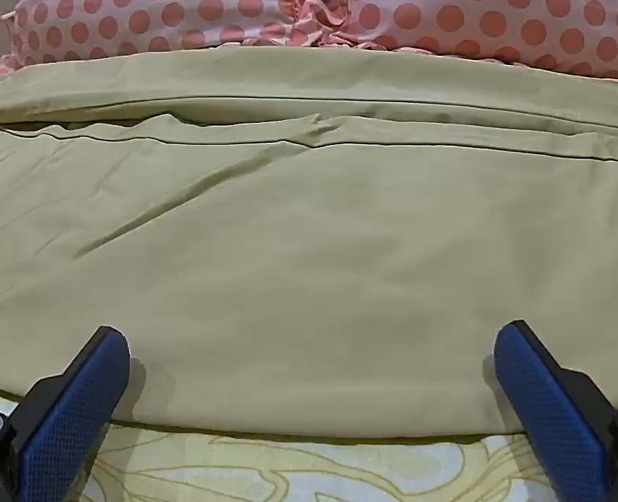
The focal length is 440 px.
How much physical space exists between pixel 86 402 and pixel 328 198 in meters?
0.131

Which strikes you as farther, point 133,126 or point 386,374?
point 133,126

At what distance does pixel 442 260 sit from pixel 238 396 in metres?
0.084

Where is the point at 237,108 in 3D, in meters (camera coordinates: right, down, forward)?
(-0.045, -0.089, 0.266)

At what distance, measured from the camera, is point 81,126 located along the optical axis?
0.916 feet

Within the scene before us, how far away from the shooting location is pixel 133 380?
11.4cm

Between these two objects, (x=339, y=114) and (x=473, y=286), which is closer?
(x=473, y=286)

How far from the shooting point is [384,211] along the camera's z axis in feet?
0.586

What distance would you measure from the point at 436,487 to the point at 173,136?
0.231m

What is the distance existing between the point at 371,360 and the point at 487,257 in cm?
6.2

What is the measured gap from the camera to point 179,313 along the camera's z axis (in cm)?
13.4

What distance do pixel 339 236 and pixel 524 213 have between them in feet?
0.262

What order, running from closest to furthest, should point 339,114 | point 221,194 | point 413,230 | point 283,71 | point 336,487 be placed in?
1. point 336,487
2. point 413,230
3. point 221,194
4. point 339,114
5. point 283,71

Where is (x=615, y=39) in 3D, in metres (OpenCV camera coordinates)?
(0.328, -0.215, 0.347)

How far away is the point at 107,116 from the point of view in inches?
10.85

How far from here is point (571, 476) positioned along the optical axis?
0.067 metres

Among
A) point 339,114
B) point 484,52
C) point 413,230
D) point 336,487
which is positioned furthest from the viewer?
point 484,52

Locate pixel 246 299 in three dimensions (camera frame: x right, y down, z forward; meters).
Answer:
(-0.020, 0.016, 0.140)

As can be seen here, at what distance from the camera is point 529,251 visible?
0.149 m

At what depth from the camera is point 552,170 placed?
8.05 inches

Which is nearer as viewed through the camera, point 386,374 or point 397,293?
point 386,374

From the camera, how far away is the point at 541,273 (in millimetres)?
139

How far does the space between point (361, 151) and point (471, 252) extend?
0.093m
